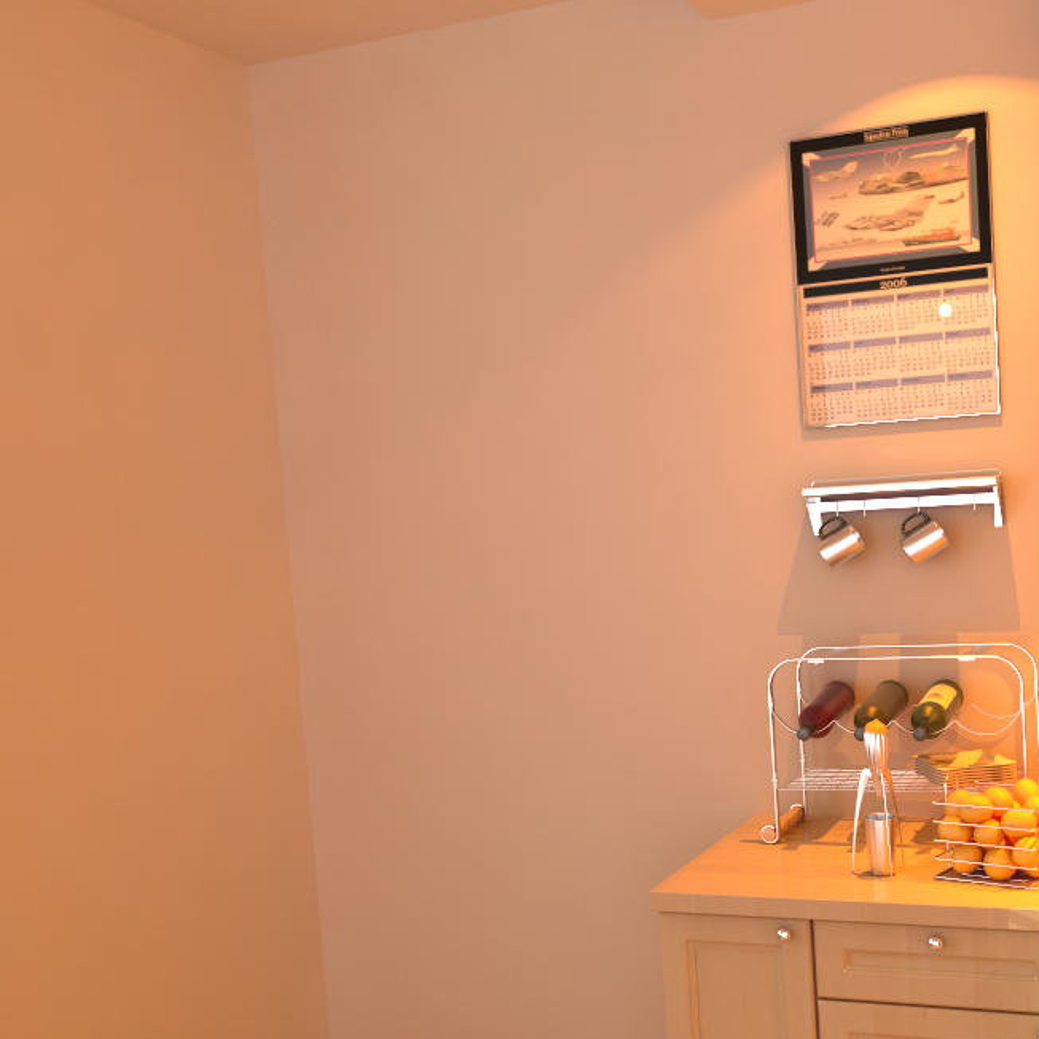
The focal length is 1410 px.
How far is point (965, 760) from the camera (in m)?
2.808
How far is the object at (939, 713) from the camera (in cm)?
282.9
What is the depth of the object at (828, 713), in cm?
291.2
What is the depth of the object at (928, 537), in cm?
290.7
